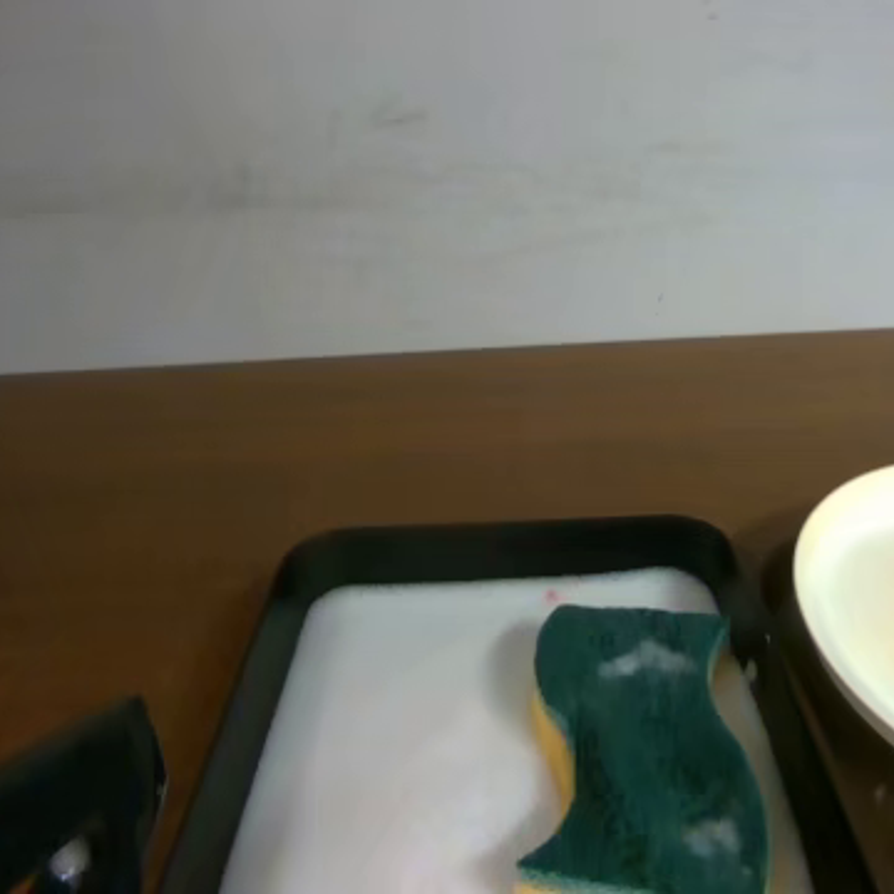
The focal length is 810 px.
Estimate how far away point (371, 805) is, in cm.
25.7
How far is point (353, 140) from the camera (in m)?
0.544
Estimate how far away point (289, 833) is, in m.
0.248
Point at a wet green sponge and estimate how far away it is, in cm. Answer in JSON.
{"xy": [664, 828], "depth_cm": 22.8}
